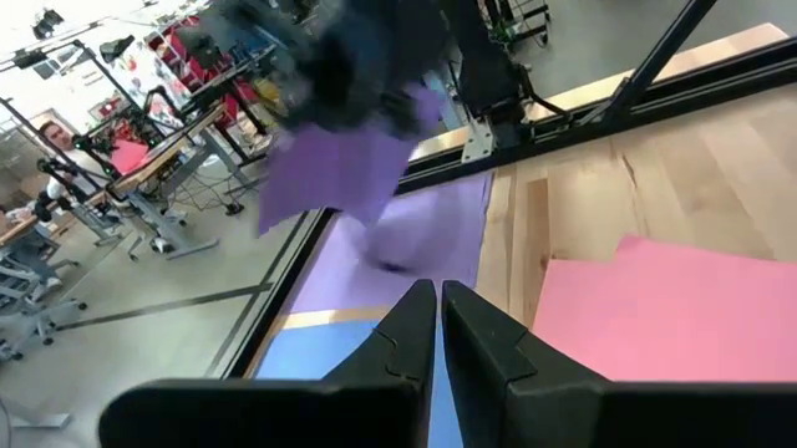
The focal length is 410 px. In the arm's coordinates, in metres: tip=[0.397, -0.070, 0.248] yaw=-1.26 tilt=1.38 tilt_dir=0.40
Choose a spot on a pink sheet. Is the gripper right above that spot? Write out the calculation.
Pink sheet: pixel (674, 310)
Where the gripper would land: below the picture
Gap right in the picture ≈ 0.123 m
Gap up in the picture ≈ 0.166 m
Picture right, in the arm's axes = (cos(yaw), sin(yaw)) = (cos(-1.26), sin(-1.26)) = (0.306, -0.952)
Picture up, in the arm's axes = (-sin(yaw), cos(yaw)) = (0.952, 0.306)
Move = gap right × picture right + gap up × picture up = 0.123 × (0.306, -0.952) + 0.166 × (0.952, 0.306) = (0.196, -0.066) m
New position = tip + move = (0.397, -0.070) + (0.196, -0.066) = (0.593, -0.136) m
Length of the move = √(0.196² + (-0.066)²) = 0.207 m
Lined up (within 0.02 m)? 0.207 ≥ 0.02, so no
